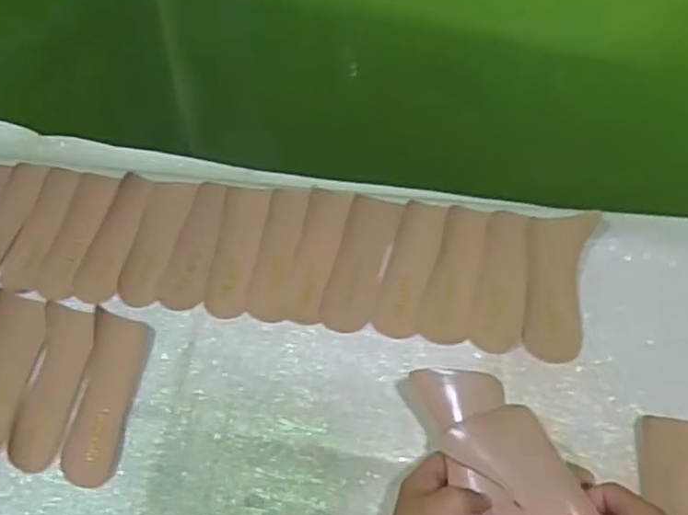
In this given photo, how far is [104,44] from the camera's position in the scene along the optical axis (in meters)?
1.256

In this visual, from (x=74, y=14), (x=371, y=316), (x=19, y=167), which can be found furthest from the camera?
(x=74, y=14)

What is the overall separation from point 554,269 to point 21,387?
1.561ft

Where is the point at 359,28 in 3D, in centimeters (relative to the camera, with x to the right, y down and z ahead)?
(2.3, -37.1, 118.4)

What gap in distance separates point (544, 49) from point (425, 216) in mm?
500

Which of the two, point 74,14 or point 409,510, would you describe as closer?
point 409,510

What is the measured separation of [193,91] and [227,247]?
79.9 centimetres

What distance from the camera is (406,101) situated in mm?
1211

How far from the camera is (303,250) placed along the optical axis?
67.3cm

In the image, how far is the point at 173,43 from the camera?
133.7 centimetres

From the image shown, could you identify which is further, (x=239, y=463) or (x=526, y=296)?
(x=526, y=296)

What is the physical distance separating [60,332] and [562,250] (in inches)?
17.86

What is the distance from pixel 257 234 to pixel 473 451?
0.930 ft

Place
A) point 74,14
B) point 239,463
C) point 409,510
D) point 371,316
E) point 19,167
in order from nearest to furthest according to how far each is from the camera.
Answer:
point 409,510 < point 239,463 < point 371,316 < point 19,167 < point 74,14

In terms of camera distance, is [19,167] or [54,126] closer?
[19,167]

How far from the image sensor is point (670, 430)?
589mm

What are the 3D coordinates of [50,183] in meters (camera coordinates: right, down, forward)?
(-0.298, -0.076, 0.699)

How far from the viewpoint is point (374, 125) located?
1250 mm

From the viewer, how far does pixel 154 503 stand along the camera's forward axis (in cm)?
53.3

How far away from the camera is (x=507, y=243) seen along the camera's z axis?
0.688 metres

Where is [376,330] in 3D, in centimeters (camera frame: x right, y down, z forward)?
(2.6, 6.3, 63.7)

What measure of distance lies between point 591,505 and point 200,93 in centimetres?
109.7

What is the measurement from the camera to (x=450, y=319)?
0.646 meters
